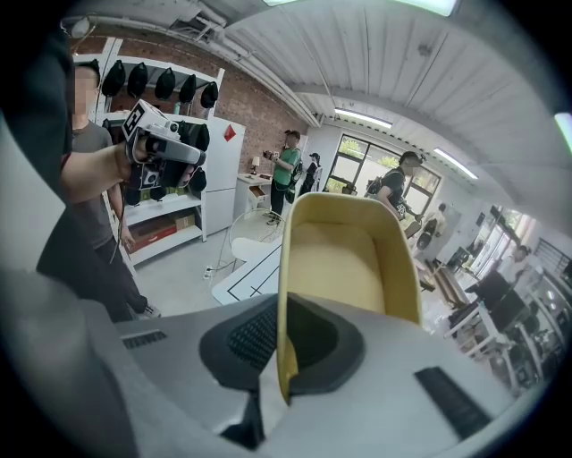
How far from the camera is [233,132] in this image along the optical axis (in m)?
1.36

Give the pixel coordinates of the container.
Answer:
(349, 260)

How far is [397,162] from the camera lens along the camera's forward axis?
326.4 centimetres

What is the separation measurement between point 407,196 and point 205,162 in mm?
5238

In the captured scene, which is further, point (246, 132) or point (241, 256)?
point (246, 132)

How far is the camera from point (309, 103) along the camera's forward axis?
109.76 inches

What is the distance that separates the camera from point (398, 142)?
2818 millimetres

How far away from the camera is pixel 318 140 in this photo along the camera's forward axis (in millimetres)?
4065

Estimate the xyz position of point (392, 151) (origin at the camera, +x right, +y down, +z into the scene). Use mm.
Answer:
(3349, -2333, 3193)

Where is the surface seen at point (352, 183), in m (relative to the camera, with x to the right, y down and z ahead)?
(2.278, -1.445, 4.141)

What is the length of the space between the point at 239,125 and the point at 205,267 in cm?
174.6

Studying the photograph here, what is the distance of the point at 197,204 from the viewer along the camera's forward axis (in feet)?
4.53

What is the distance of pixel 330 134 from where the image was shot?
3843 millimetres

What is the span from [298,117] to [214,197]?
11.176 feet

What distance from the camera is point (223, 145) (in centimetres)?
136.5

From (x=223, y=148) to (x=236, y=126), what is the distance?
319 mm

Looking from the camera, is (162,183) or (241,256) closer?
(162,183)
